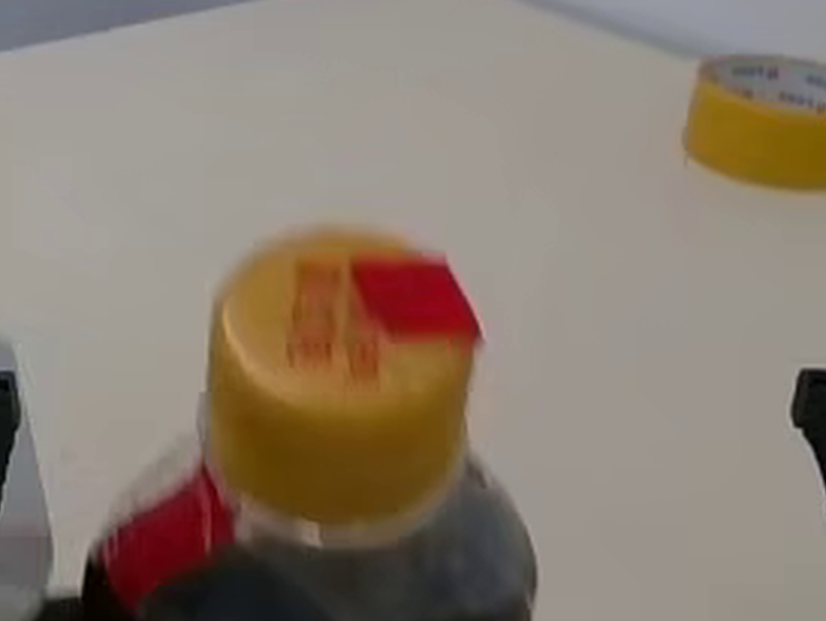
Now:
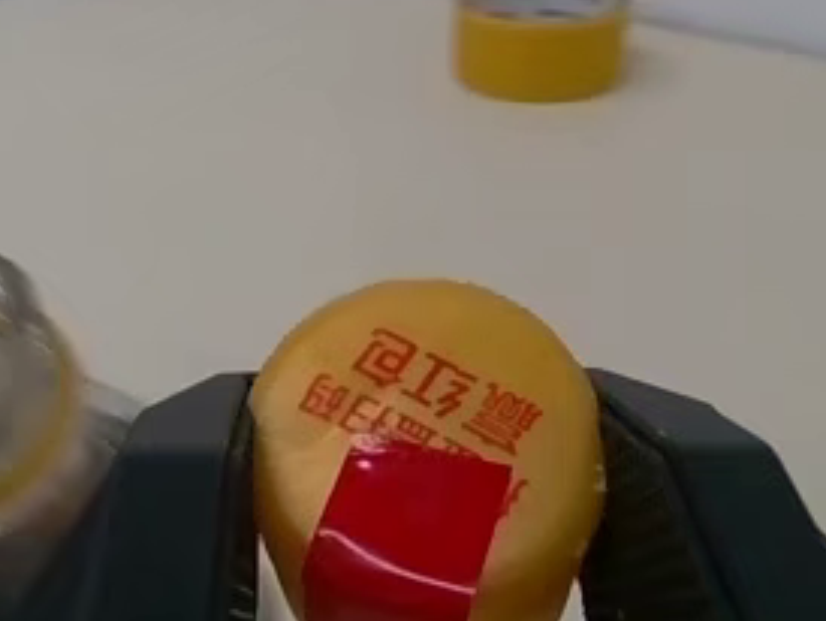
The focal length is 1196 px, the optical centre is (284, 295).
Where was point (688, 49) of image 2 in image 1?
out of view
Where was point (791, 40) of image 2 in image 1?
out of view
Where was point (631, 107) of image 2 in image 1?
out of view
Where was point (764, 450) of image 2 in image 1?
on the gripper
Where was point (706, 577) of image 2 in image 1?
on the gripper
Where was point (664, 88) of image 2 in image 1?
out of view
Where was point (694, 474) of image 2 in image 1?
on the gripper
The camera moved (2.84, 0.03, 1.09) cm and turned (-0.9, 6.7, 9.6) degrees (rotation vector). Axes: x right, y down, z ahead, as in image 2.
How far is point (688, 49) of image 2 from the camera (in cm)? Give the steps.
Match in image 1: out of view, so can't triangulate
Depth by eye ~ 60.5 cm
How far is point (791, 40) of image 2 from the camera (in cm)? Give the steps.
Match in image 1: out of view, so can't triangulate
Depth by eye ~ 59.7 cm
